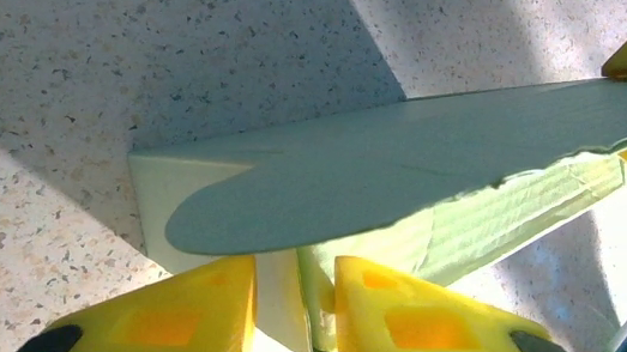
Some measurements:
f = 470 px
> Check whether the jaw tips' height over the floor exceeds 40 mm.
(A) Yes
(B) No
A
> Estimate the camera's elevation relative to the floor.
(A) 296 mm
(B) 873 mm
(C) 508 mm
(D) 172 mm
D
